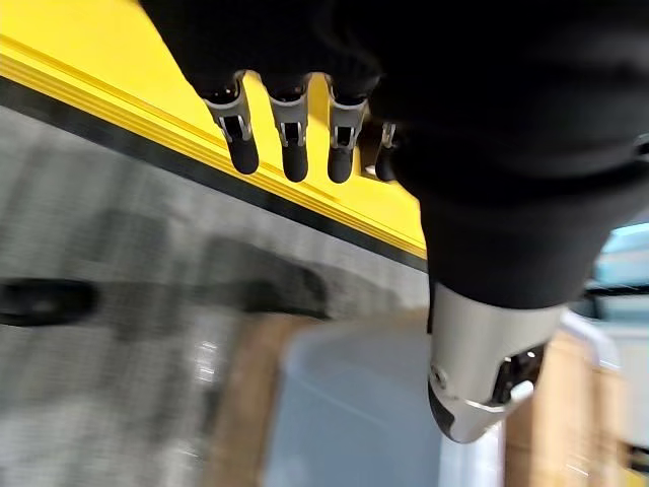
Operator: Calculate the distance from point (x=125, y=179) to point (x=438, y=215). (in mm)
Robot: 631 millimetres
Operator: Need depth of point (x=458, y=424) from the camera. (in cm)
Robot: 11.4 centimetres
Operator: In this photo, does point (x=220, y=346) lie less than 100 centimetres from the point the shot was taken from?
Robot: Yep
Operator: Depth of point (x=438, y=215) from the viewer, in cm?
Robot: 7.2 centimetres
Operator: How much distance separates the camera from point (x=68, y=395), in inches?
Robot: 18.6 inches
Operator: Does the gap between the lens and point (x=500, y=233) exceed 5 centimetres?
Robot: Yep
